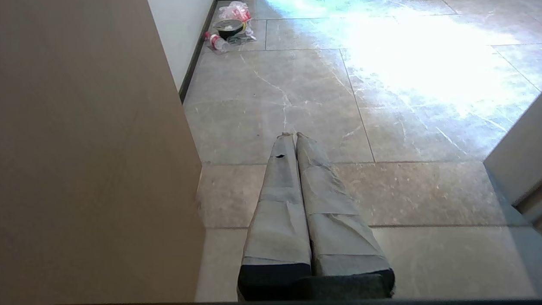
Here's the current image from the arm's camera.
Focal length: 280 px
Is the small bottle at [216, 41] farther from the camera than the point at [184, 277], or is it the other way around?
The small bottle at [216, 41]
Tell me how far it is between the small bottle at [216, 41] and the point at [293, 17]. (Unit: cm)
61.0 centimeters
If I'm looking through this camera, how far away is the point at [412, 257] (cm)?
76.9 centimeters
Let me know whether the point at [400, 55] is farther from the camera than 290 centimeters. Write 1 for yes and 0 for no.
0
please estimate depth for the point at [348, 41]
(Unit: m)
1.625 meters
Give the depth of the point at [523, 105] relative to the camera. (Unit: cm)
120.0 centimeters
